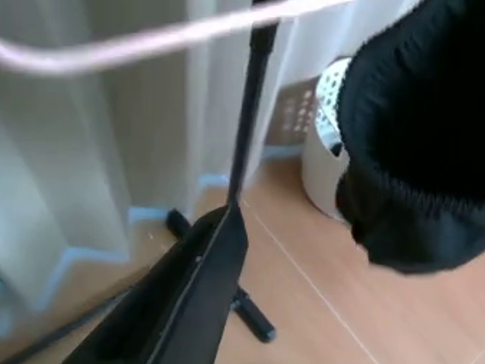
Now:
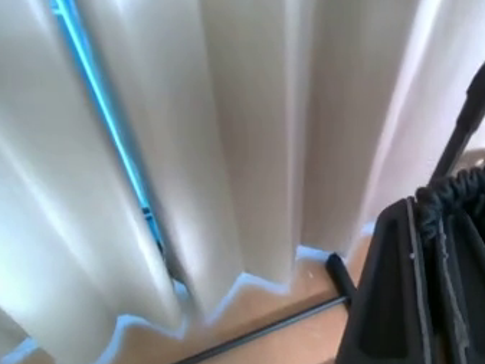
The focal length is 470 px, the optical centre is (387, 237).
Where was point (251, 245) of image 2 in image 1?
[66, 214]
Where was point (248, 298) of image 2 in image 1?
[81, 273]
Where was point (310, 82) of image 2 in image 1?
[85, 18]
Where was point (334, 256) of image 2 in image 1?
[174, 213]
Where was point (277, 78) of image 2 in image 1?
[38, 13]
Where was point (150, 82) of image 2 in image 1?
out of view
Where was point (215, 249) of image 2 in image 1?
[20, 226]
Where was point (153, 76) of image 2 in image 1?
out of view
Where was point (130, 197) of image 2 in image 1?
out of view
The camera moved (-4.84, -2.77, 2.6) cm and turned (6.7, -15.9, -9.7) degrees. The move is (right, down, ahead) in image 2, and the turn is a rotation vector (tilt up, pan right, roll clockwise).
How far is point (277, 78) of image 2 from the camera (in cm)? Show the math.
In image 1: (38, 13)
Lens distortion: too large to triangulate
Depth ≈ 63.8 cm
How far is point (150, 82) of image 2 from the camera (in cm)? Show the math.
In image 1: out of view, so can't triangulate
Depth ≈ 55.7 cm
